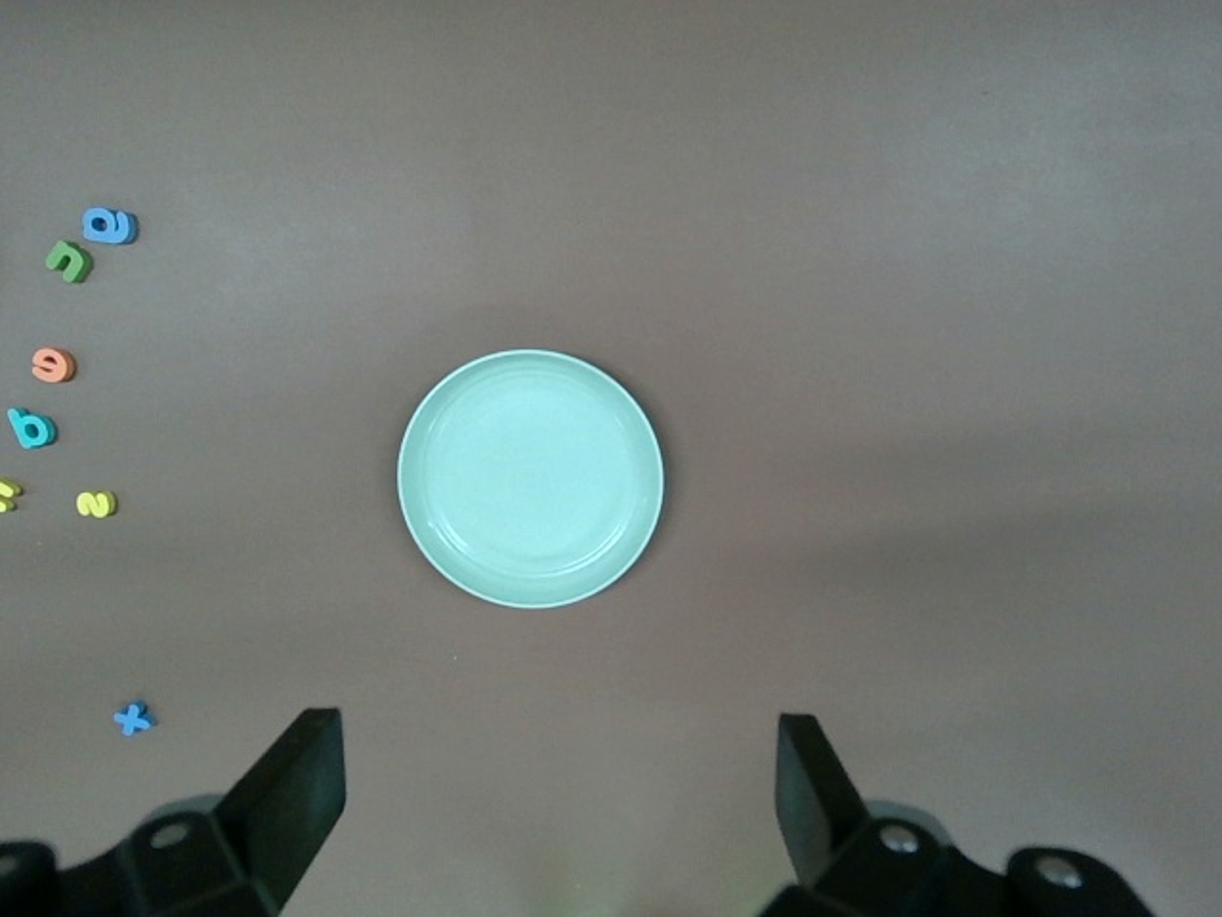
The green plate — how wide is it in reality? Give it in centimetres.
About 20.2 centimetres.
Tell me how far into the scene the green plate sits, measured from the camera. Give it in centimetres.
About 57.5 centimetres.
